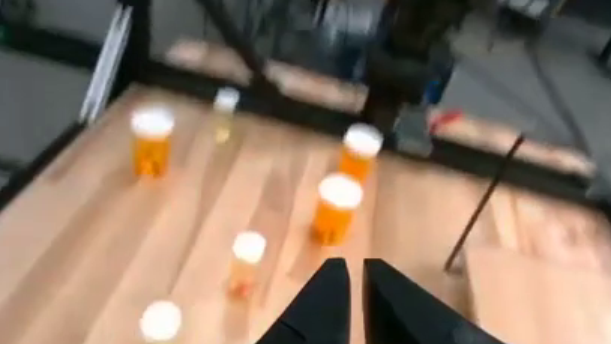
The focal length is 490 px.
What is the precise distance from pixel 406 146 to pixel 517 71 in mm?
3552

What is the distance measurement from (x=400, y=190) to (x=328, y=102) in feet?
0.663

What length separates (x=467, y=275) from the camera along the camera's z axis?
47.9cm

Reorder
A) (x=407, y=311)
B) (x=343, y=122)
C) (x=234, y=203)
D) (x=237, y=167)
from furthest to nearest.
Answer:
(x=343, y=122)
(x=237, y=167)
(x=234, y=203)
(x=407, y=311)

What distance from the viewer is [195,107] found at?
708 millimetres

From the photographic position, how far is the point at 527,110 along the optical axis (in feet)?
10.705

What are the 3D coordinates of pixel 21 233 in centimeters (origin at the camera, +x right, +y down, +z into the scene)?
(-26.5, 5.8, 45.9)

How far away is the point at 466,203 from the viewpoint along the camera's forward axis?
2.153ft

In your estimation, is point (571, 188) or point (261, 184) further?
point (571, 188)

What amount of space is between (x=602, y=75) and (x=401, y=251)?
4571 mm

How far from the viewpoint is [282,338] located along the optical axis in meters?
0.068

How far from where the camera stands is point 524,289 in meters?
0.473

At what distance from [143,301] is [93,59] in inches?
16.76

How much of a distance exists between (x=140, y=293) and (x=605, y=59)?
16.658ft

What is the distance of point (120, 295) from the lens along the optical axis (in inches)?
16.83

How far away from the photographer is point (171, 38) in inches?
33.89

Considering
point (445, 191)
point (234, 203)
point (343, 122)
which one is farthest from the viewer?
point (343, 122)

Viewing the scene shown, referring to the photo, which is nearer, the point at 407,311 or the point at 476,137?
the point at 407,311

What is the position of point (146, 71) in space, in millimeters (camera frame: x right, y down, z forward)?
(-230, -145, 724)

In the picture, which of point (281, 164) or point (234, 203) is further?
point (281, 164)

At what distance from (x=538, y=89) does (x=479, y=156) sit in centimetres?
329.6

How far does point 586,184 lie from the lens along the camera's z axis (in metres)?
0.732

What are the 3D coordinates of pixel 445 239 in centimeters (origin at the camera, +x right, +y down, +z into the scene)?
(17.0, 8.2, 58.4)
